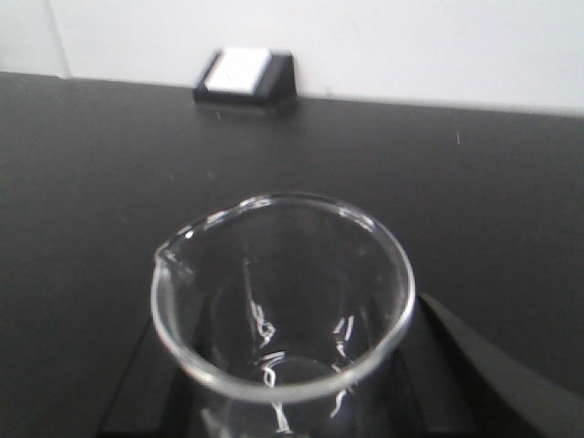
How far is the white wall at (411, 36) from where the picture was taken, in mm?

Approx. 602 millimeters.

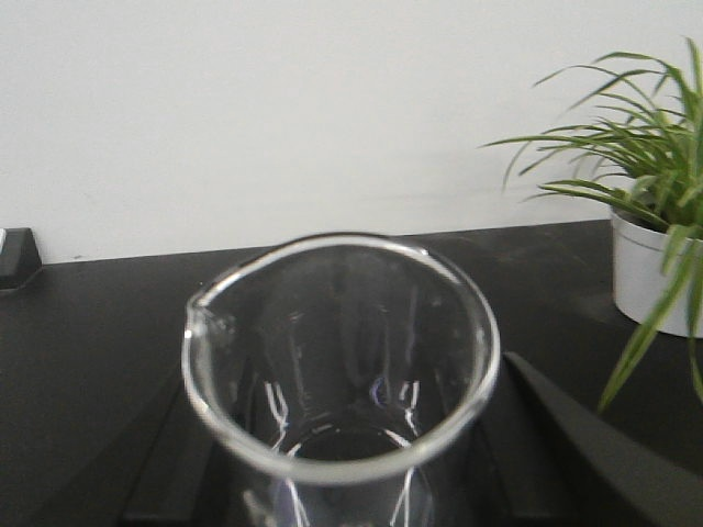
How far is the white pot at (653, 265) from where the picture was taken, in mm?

Approx. 583 millimeters.

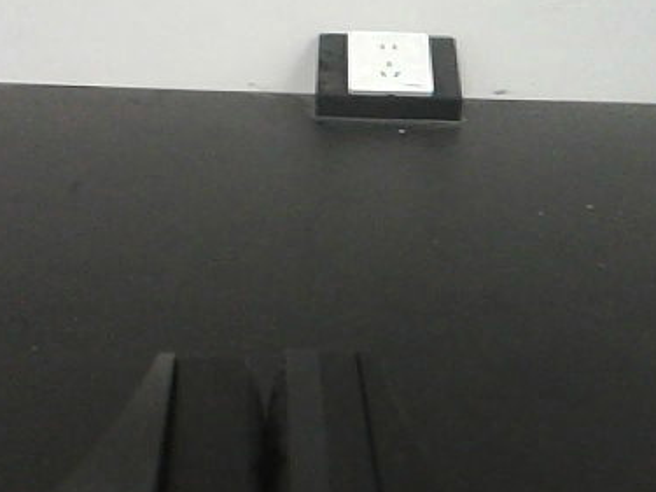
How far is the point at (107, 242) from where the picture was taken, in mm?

Approx. 571 millimeters.

